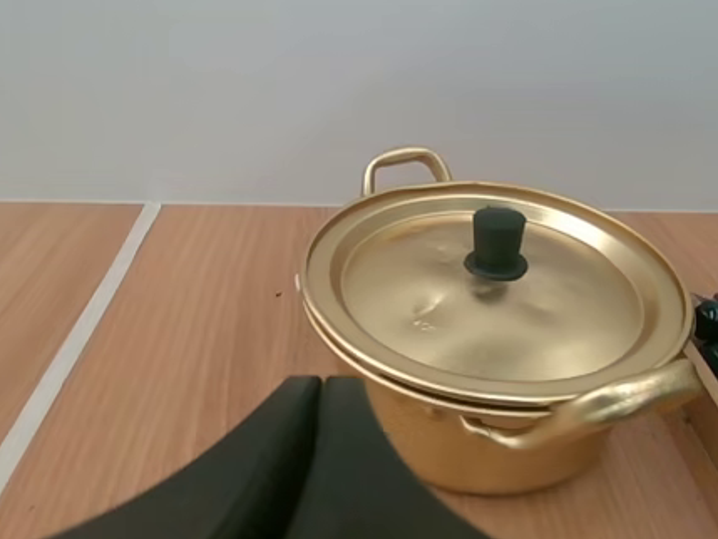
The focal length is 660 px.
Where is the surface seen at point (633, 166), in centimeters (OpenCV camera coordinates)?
(20.7, -7.8, 48.0)

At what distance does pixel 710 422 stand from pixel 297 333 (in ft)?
0.702

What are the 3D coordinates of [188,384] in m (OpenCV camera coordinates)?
(-0.086, 0.058, 0.339)

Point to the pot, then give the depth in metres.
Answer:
(484,449), 0.248 metres

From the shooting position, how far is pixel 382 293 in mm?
283

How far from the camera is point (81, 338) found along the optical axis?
0.368m

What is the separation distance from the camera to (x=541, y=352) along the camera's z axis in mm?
247

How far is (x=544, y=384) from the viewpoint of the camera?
0.746 ft

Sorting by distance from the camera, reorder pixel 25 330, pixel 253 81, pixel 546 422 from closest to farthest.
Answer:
1. pixel 546 422
2. pixel 25 330
3. pixel 253 81

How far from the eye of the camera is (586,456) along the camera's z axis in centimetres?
27.6

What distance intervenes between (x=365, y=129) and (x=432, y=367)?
0.864 ft

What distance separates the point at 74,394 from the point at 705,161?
451mm

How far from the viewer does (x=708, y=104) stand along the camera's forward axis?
0.451 metres

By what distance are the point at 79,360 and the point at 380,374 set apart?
0.191 meters

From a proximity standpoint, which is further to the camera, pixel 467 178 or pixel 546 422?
pixel 467 178

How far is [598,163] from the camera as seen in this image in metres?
0.479

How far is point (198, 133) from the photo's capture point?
1.539 ft

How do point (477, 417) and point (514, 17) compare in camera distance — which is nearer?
point (477, 417)
